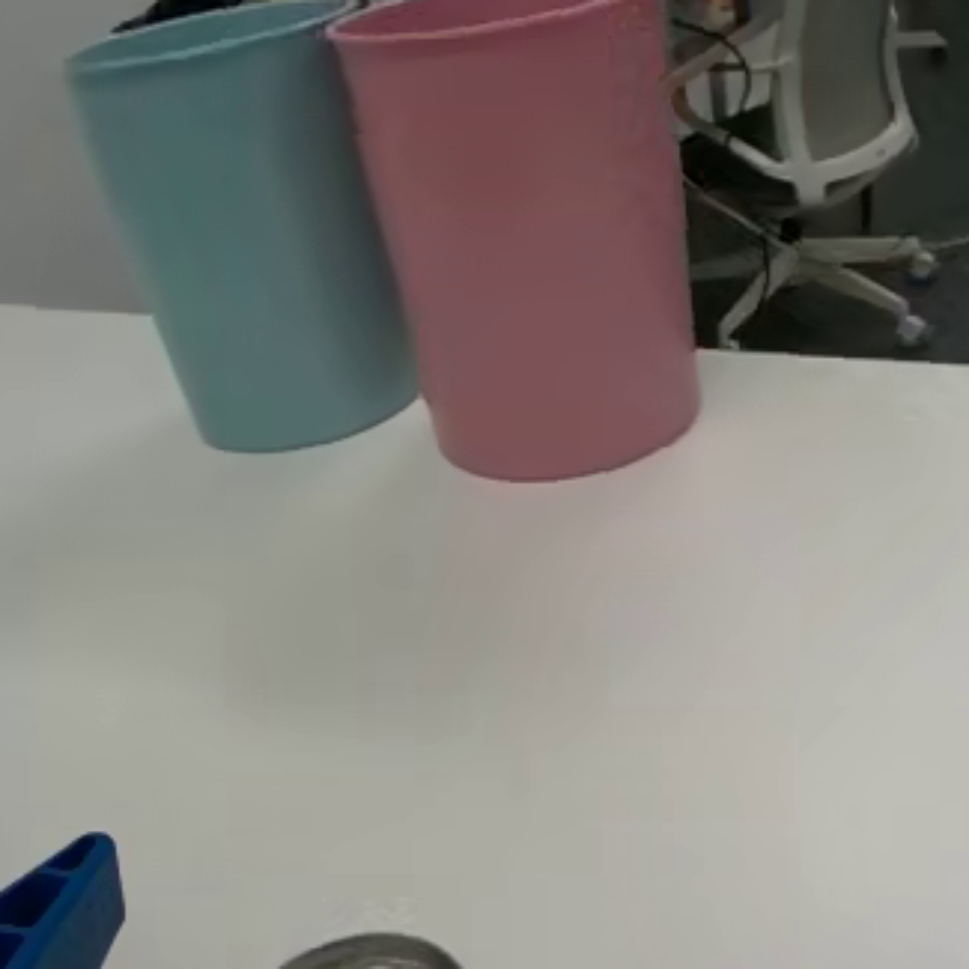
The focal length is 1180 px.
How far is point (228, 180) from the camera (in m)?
0.599
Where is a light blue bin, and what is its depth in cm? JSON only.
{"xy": [234, 180], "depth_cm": 59.9}
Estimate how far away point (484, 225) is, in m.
0.533
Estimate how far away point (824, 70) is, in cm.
241.9
